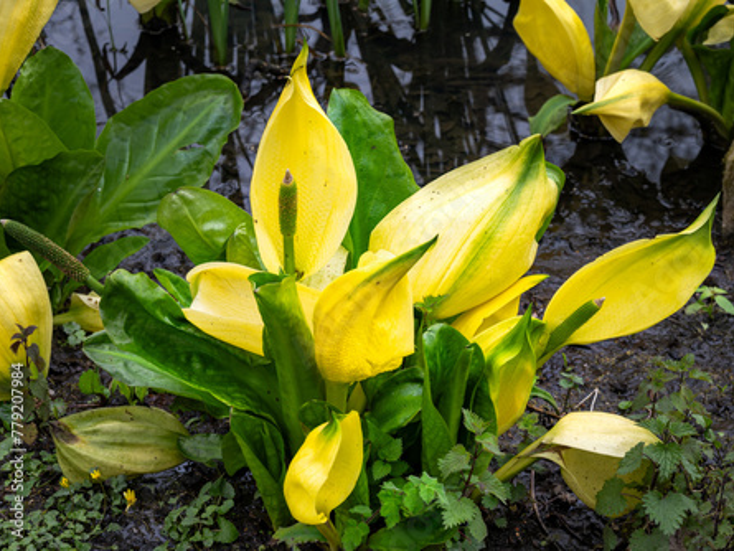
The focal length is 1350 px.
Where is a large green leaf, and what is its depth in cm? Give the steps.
Pixel: (183, 345)
Edges: (104, 292), (277, 413)
Size in the image = √((277 - 104)² + (413 - 292)²) = 211 px
Physical size ≈ 17.0 cm
Depth = focal length × physical size / size in the image = 1350 × 17.0 / 211 = 108.8 cm
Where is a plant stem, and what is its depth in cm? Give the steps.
Pixel: (700, 111)
Edges: (668, 94), (729, 129)
Size in the image = √((729 - 668)² + (129 - 94)²) = 70 px
Physical size ≈ 8.6 cm
Depth = focal length × physical size / size in the image = 1350 × 8.6 / 70 = 165.9 cm
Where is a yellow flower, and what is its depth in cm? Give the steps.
Pixel: (310, 174)
Edges: (302, 50), (304, 276)
Size in the image = √((304 - 302)² + (276 - 50)²) = 226 px
Physical size ≈ 17.5 cm
Depth = focal length × physical size / size in the image = 1350 × 17.5 / 226 = 104.5 cm
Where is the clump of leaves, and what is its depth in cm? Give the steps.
Pixel: (711, 302)
Edges: (690, 304), (733, 304)
Size in the image = 733 - 690 = 43 px
Physical size ≈ 4.4 cm
Depth = focal length × physical size / size in the image = 1350 × 4.4 / 43 = 138.1 cm
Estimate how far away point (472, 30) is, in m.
2.00
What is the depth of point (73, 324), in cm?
135.4
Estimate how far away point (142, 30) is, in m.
1.99
